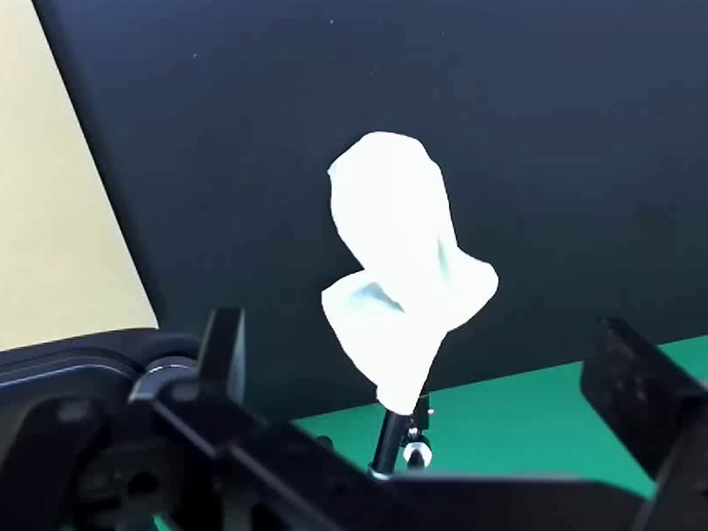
camera range to the surface at (54, 379) ... 69 cm
depth reading for the surface at (399, 413) ... 57 cm
nearer to lens (the surface at (247, 493) / the surface at (694, 362)) ... the surface at (247, 493)
